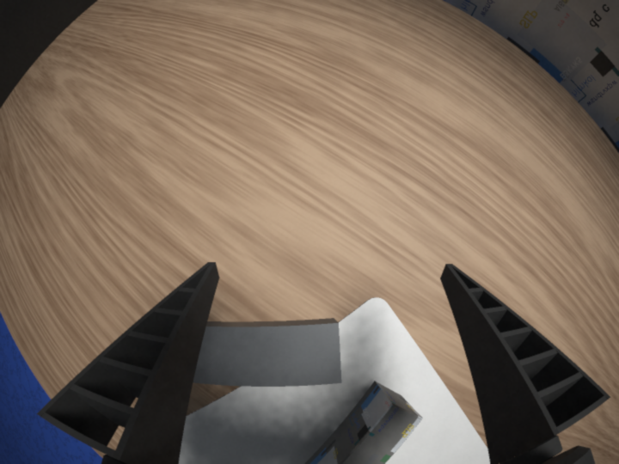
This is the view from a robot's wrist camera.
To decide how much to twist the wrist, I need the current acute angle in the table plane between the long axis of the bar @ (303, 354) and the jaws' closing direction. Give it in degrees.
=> about 4 deg
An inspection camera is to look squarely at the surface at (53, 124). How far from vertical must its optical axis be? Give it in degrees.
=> about 0 deg
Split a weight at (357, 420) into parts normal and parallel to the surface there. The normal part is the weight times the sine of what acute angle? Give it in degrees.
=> about 0 deg
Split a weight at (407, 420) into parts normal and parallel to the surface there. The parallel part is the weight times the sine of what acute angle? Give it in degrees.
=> about 0 deg
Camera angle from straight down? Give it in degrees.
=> about 12 deg
